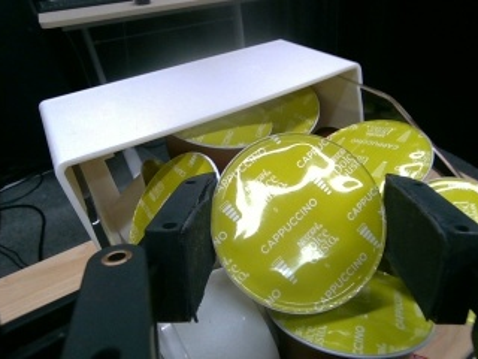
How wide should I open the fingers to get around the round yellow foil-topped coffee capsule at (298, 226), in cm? About 4.4 centimeters, judging by the image.
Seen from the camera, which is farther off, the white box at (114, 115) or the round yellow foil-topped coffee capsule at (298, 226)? That would be the white box.
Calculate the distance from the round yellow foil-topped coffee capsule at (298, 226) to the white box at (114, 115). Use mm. About 92 millimeters.
